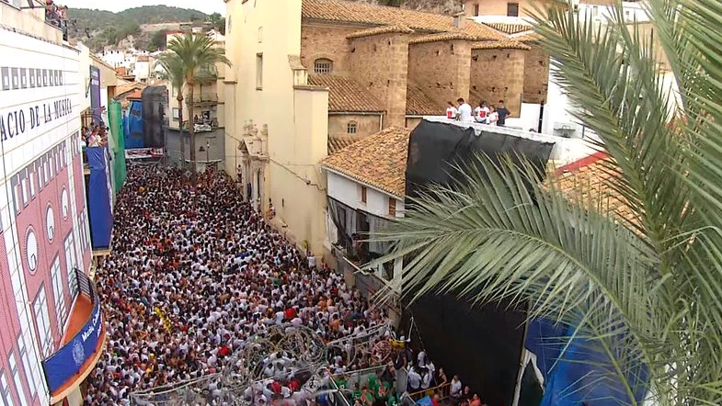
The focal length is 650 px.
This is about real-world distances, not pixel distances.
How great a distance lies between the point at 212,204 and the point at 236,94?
774 centimetres

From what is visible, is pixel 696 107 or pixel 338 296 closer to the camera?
pixel 696 107

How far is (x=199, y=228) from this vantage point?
2416cm

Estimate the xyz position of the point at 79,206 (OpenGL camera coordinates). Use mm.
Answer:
(-6748, -77, -15658)

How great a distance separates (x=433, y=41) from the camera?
2544 cm

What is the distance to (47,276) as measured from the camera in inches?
422

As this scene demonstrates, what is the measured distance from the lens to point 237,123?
3461 centimetres

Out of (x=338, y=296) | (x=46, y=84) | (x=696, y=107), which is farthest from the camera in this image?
(x=338, y=296)

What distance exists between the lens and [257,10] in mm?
29096

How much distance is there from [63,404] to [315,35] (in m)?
18.0

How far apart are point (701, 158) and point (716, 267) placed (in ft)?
2.29

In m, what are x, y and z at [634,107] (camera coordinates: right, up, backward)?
(1.71, 0.60, -4.04)

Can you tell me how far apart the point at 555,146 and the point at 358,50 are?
50.0 ft

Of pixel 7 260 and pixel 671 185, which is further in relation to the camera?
pixel 7 260

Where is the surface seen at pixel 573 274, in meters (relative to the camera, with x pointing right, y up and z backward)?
(1.38, -0.46, -4.19)

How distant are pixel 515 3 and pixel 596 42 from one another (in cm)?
3681

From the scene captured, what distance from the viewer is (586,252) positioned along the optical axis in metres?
4.20

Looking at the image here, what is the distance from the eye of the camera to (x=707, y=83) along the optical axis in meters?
3.70

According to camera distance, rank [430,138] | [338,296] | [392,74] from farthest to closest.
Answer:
[392,74] > [338,296] > [430,138]

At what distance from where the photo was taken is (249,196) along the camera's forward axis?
106ft

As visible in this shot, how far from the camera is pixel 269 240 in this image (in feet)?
77.8

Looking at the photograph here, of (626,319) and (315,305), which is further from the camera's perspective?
(315,305)

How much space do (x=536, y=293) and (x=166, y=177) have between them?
34.7 metres
